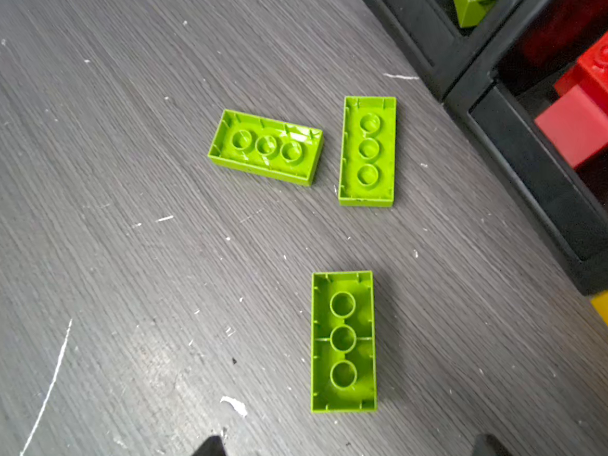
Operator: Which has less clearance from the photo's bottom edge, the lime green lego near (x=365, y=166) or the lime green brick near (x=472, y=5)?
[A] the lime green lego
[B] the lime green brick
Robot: A
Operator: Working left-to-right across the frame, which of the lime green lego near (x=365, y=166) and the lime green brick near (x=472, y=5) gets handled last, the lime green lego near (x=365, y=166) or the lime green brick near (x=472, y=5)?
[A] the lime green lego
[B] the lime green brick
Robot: B
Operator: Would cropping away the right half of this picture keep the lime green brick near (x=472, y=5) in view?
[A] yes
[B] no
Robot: B
